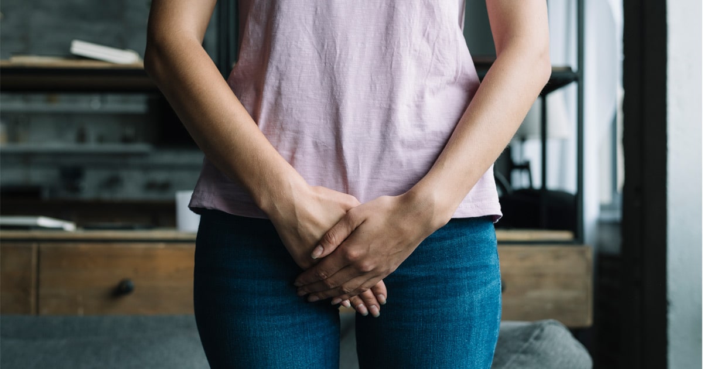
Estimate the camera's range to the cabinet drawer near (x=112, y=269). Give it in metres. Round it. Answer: 2.1 m.
